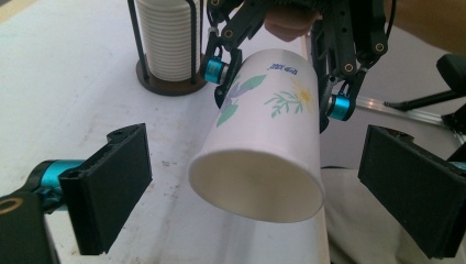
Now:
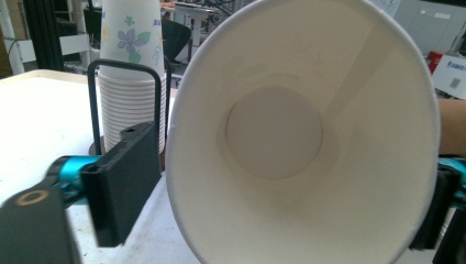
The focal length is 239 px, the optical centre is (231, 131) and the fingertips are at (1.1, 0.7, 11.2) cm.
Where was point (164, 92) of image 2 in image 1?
[198, 20]
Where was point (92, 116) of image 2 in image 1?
[135, 35]
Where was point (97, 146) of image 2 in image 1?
[143, 66]
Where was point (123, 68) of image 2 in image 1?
out of view
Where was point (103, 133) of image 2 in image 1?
[146, 54]
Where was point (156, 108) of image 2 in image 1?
[193, 34]
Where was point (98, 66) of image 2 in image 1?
out of view
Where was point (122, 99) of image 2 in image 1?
[160, 25]
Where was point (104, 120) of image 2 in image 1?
[146, 42]
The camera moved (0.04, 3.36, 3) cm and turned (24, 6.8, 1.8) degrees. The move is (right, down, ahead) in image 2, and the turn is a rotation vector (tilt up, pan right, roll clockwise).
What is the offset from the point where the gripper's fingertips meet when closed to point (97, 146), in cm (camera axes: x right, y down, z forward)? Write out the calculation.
Same point in image 1: (143, 66)
Lens distortion: small
Corrected for the turn = (143, 66) rotated by (-24, -6.8, -1.8) degrees = (111, 171)
Shift in y = 171 - 146 = 25 px
Pixels from centre = 171 - 131 = 40 px
Depth = (focal length × move down - pixels from centre × move ahead) / shift = (239 × 3.36 - 40 × 3) / 25 = (803.04 - 120) / 25 = 683.04 / 25 = 27.3 cm
Right of the camera ≈ -15.5 cm
Down from the camera ≈ 1.8 cm
Offset = (right, down, depth) - fingertips = (-15.5, 1.8, 27.3) - (1.1, 0.7, 11.2) = (-16.6, 1.1, 16.1) cm
If I closed now, would that point be between the fingertips? no
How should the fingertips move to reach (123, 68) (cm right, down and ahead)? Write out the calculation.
Same point in image 1: out of view, so can't triangulate
Depth ≈ 23.8 cm
Right of the camera = (x - centre x) × depth / focal length = (123 - 231) × 23.8 / 239 = -10.8 cm
Down from the camera = (y - centre y) × depth / focal length = (68 - 131) × 23.8 / 239 = -6.3 cm
Offset = (right, down, depth) - fingertips = (-10.8, -6.3, 23.8) - (1.1, 0.7, 11.2) = (-11.9, -7.0, 12.6) cm
If I closed now, would that point be between the fingertips? no
